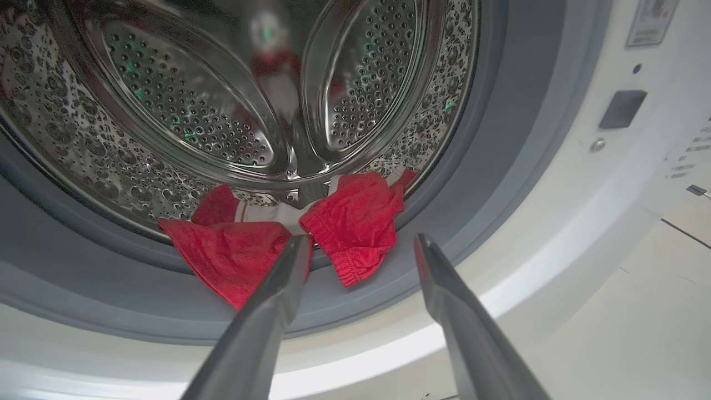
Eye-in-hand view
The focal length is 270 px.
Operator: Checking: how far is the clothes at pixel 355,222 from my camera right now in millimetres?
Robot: 213
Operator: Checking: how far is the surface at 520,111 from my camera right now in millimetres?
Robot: 133
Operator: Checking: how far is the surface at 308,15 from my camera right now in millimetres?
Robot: 338
